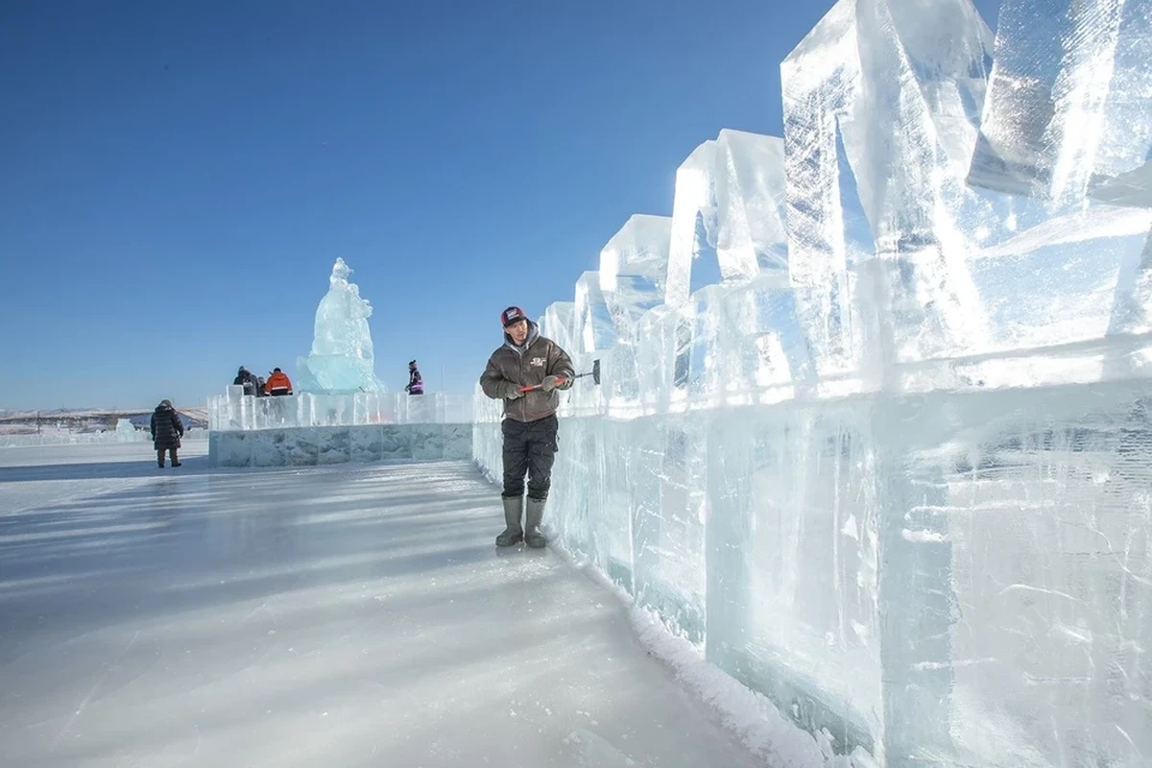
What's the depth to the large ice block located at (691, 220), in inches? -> 150.7
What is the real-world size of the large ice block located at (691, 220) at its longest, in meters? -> 0.820
